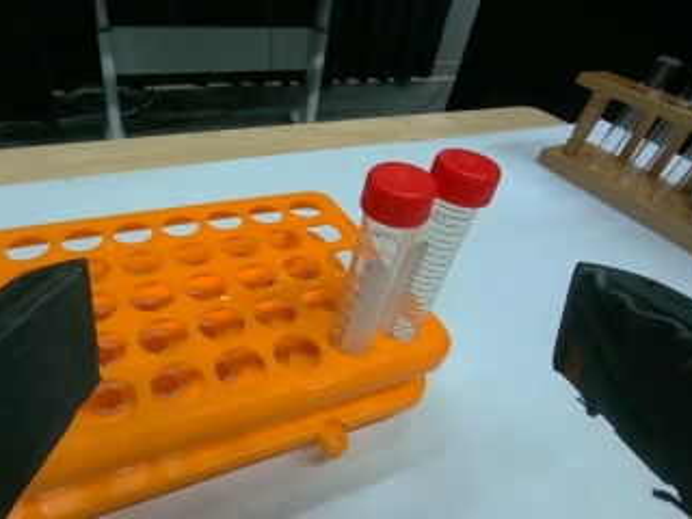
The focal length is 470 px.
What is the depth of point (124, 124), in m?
1.78
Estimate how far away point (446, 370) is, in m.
0.24
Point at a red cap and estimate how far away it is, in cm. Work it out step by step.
Position in the image: (401, 187)
Edge pixels: (367, 185), (431, 204)
Apparent span = √((431 − 367)² + (204 − 185)²) = 67 px
Physical span ≈ 1.9 cm
Depth = focal length × physical span ÷ apparent span = 470 × 1.9 ÷ 67 = 13.3 cm
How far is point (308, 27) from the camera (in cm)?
181.9
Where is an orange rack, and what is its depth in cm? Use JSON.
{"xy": [228, 388], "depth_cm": 16.1}
